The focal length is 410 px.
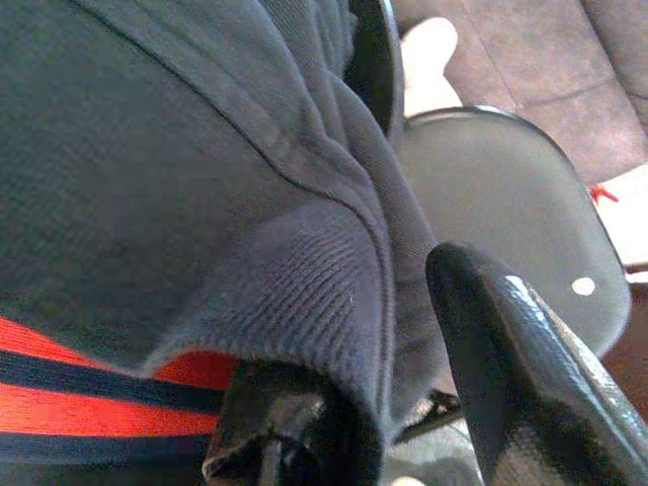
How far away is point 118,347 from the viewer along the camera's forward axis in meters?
0.063

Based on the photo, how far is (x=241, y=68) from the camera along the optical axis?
8.4cm

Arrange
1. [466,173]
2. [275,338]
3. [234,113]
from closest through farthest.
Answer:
[275,338] → [234,113] → [466,173]

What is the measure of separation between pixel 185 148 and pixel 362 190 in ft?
0.132

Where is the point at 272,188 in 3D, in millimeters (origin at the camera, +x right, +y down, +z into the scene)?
(-10, -9, 82)

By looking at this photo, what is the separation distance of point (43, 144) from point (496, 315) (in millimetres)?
77

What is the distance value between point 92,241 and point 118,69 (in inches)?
1.14

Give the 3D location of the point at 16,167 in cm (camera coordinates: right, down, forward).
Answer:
(-4.5, -1.0, 6.0)

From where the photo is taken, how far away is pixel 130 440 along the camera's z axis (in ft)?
0.301

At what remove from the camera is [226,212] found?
0.073 meters

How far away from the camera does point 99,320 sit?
6.2 cm

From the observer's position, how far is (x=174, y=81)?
0.234 feet

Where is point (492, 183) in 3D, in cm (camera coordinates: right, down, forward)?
(17.1, -5.3, 41.6)

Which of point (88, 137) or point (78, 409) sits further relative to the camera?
point (78, 409)

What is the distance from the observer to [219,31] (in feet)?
0.272

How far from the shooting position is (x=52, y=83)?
0.208 feet

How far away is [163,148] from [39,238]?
0.075 ft

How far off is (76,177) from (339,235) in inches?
1.72

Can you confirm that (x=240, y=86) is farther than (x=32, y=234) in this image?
Yes

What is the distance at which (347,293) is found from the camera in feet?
0.200

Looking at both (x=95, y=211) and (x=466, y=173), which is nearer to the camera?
(x=95, y=211)

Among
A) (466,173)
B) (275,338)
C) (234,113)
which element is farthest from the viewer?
(466,173)

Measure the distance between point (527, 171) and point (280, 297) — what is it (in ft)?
1.389
